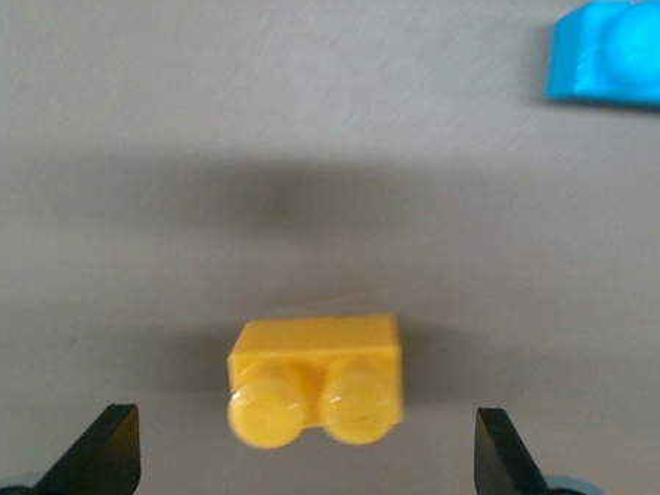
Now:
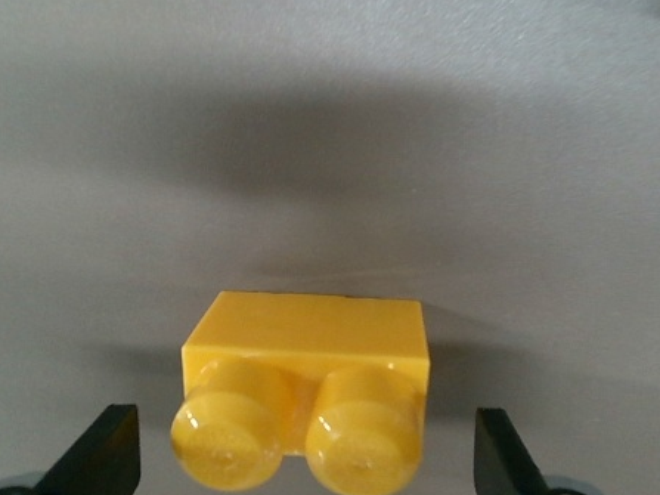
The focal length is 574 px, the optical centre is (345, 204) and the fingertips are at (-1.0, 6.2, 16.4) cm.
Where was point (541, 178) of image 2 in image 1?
[465, 218]
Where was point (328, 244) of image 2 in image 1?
[322, 278]
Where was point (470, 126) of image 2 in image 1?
[412, 187]
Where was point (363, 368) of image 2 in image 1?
[354, 356]
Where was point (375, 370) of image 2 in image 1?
[363, 356]
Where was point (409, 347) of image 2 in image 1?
[387, 341]
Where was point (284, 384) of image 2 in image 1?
[301, 373]
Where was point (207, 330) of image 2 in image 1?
[244, 344]
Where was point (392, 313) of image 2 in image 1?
[373, 324]
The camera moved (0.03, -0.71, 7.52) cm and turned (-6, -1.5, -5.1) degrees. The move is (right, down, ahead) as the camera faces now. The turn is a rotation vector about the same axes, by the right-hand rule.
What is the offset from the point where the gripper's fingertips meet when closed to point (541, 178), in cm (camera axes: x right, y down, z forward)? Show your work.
Same point in image 1: (465, 218)
Lens distortion: small
With the camera's turn undone = (465, 218) rotated by (6, 1.5, 5.1) degrees = (482, 169)
Disparity in x = 482 − 541 = -59 px
Pixels from centre = 482 − 345 = 137 px
Depth = (focal length × move right − pixels from centre × move ahead) / disparity = (574 × 0.03 − 137 × 7.52) / (-59) = (17.22 − 1030.24) / (-59) = -1013.02 / (-59) = 17.2 cm
Right of the camera = (x − centre x) × depth / focal length = (541 − 345) × 17.2 / 574 = 5.9 cm
Down from the camera = (y − centre y) × depth / focal length = (178 − 204) × 17.2 / 574 = -0.8 cm
Offset = (right, down, depth) − fingertips = (5.9, -0.8, 17.2) − (-1.0, 6.2, 16.4) = (6.9, -7.0, 0.8) cm
Is that point where the fingertips would close? no
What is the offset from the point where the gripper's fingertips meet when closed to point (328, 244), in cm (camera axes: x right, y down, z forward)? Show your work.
Same point in image 1: (322, 278)
Lens distortion: small
With the camera's turn undone = (322, 278) rotated by (6, 1.5, 5.1) degrees = (333, 216)
Disparity in y = 216 − 244 = -28 px
Pixels from centre = 216 − 204 = 12 px
Depth = (focal length × move down − pixels from centre × move ahead) / disparity = (574 × (-0.71) − 12 × 7.52) / (-28) = (-407.54 − 90.24) / (-28) = -497.78 / (-28) = 17.8 cm
Right of the camera = (x − centre x) × depth / focal length = (328 − 345) × 17.8 / 574 = -0.5 cm
Down from the camera = (y − centre y) × depth / focal length = (244 − 204) × 17.8 / 574 = 1.2 cm
Offset = (right, down, depth) − fingertips = (-0.5, 1.2, 17.8) − (-1.0, 6.2, 16.4) = (0.5, -5.0, 1.4) cm
Is that point where the fingertips would close? no
